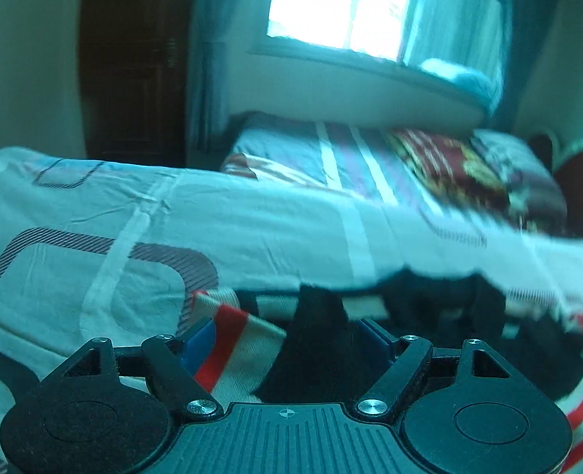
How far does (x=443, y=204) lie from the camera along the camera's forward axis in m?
1.08

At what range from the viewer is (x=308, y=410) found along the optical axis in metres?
0.06

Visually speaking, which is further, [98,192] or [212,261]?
[98,192]

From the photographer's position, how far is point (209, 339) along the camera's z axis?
12.3cm

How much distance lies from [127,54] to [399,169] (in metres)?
1.71

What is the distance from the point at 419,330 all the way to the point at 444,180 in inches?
43.22

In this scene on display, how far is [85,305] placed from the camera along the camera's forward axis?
18.1 cm

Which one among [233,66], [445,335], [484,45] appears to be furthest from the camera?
[484,45]

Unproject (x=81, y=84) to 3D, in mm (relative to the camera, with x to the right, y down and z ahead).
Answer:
(-1391, -1050, 1362)

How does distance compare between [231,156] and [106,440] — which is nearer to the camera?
[106,440]

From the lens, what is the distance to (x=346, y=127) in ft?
5.34

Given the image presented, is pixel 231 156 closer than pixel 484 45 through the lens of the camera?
Yes

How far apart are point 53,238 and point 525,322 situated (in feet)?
1.67

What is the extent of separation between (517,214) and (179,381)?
1551 millimetres

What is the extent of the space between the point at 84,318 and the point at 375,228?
0.977 ft

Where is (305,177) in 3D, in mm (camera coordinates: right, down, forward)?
(48, -210, 1010)

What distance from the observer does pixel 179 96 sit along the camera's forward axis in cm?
152.0

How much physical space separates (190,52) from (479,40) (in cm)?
258.9

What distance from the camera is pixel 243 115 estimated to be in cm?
158.8

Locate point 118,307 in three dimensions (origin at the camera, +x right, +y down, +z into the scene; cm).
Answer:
(-13.1, 5.2, 18.8)

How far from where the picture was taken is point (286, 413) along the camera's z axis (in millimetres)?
58

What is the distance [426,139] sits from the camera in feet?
4.32

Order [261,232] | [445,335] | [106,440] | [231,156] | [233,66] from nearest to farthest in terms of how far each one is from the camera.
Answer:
[106,440]
[445,335]
[261,232]
[231,156]
[233,66]
